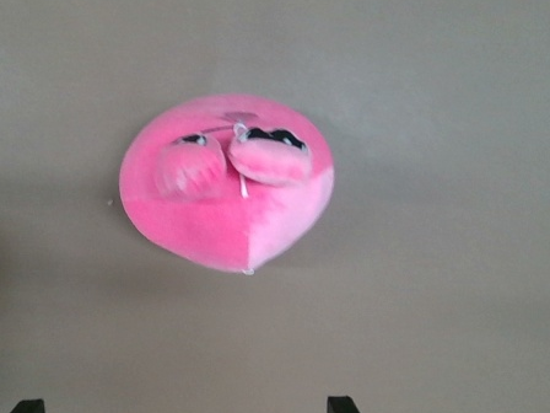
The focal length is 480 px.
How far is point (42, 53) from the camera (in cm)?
47.4
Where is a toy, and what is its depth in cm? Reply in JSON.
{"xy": [228, 175], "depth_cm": 33.9}
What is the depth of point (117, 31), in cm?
46.8
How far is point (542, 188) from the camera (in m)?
0.484
